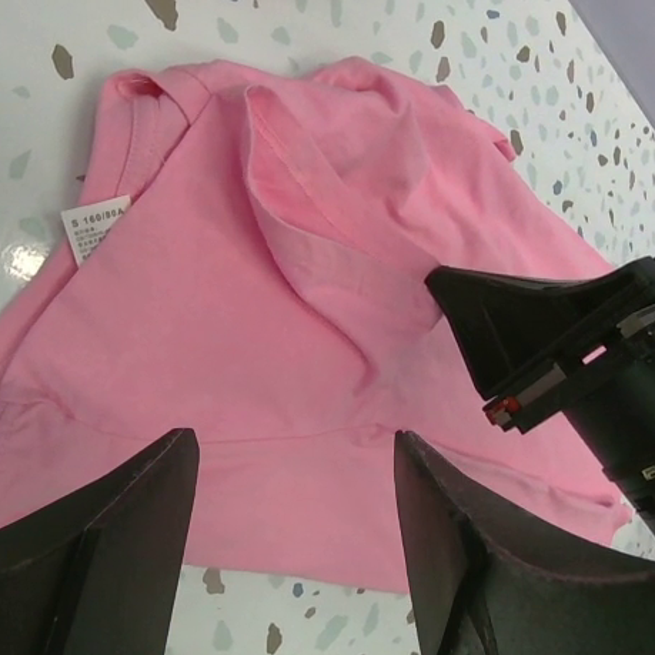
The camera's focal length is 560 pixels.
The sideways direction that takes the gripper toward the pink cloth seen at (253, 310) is left.
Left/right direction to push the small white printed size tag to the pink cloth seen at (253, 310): right.
